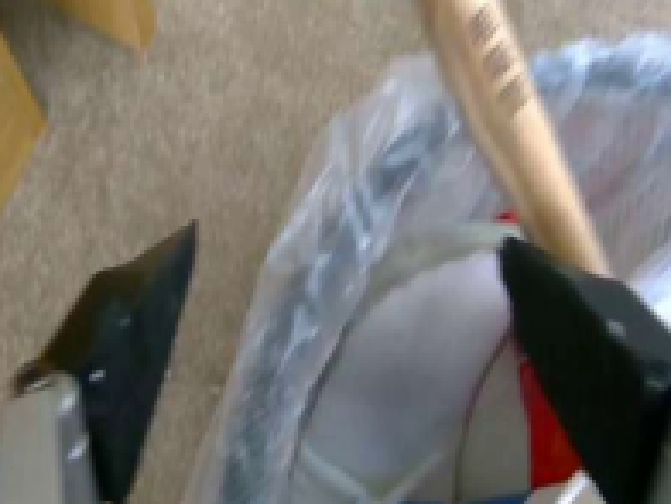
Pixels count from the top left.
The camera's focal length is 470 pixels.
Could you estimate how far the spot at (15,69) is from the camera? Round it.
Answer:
13 inches
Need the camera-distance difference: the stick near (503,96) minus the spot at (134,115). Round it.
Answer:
-11 inches
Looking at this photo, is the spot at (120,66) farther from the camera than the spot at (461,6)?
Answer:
Yes
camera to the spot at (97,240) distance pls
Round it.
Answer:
14 inches
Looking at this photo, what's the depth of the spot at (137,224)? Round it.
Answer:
14 inches
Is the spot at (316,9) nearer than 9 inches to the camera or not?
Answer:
No
